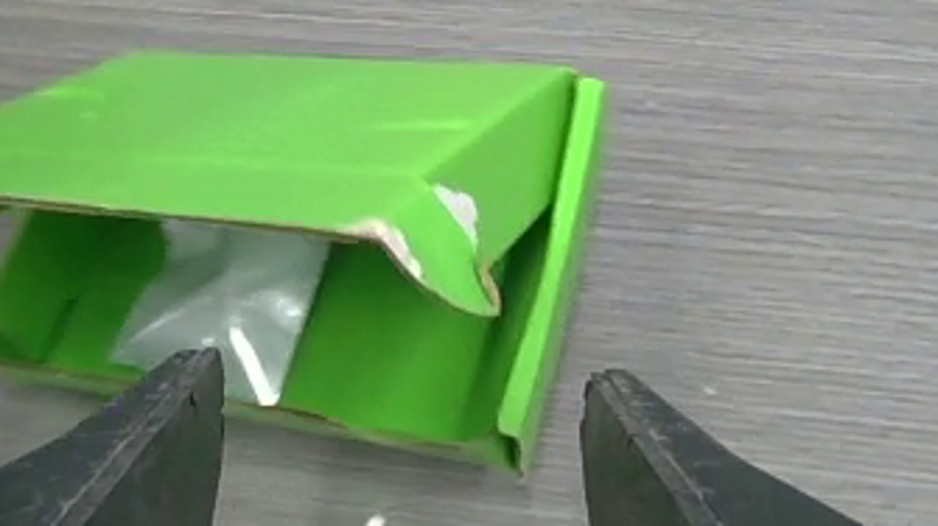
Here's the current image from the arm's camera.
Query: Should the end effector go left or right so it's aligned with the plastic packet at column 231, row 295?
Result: The answer is left.
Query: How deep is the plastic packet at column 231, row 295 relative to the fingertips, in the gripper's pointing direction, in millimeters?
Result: 66 mm more.
